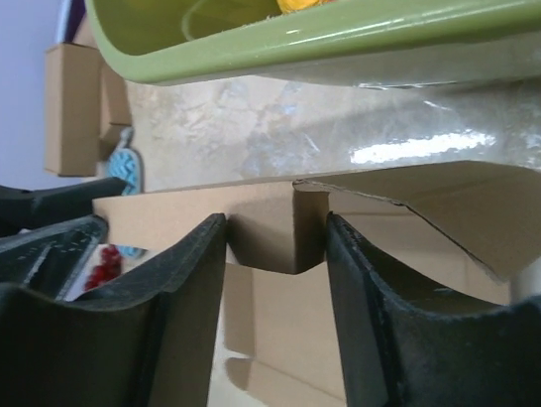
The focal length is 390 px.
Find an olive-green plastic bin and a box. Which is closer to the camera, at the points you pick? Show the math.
Olive-green plastic bin: at (182, 7), depth ≈ 19.1 cm
Box: at (71, 65), depth ≈ 52.3 cm
Compare the depths: 19.1 < 52.3
Closer to the camera: olive-green plastic bin
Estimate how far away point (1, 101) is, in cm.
67.8
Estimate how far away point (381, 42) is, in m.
0.063
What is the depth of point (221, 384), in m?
0.396
